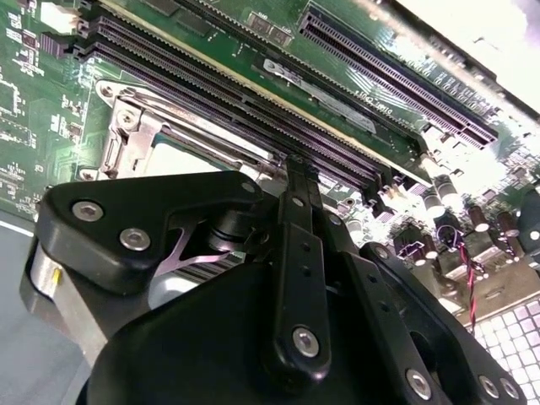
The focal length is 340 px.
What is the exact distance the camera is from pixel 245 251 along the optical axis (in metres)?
0.110

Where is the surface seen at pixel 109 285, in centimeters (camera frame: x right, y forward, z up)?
(-3.3, 6.9, -1.8)

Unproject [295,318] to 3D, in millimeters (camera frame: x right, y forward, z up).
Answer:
(5, 66, -23)

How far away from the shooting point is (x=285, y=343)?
0.060 metres

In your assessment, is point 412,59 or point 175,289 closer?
point 412,59

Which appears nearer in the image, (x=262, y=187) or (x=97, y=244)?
(x=97, y=244)

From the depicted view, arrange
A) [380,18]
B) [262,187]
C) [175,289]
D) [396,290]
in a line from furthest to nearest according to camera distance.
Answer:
1. [175,289]
2. [262,187]
3. [396,290]
4. [380,18]

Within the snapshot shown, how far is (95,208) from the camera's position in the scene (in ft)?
0.243

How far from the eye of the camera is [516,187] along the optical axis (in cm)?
15.8

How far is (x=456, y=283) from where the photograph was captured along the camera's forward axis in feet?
0.604

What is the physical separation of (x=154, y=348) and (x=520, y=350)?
16.9cm

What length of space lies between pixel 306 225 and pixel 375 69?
0.201 ft

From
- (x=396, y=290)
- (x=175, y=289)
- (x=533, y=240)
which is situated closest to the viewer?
(x=396, y=290)

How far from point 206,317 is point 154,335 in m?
0.011

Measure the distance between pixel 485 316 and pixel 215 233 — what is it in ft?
0.494

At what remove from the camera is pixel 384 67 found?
4.56 inches

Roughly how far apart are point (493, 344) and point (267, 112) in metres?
0.155

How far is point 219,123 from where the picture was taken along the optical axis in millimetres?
147

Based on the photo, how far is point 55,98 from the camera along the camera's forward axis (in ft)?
0.490

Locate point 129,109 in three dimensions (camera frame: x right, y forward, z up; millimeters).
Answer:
(-60, 144, 40)

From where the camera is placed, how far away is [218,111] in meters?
0.143

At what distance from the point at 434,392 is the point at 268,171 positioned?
0.115 metres

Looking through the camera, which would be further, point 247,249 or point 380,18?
point 247,249
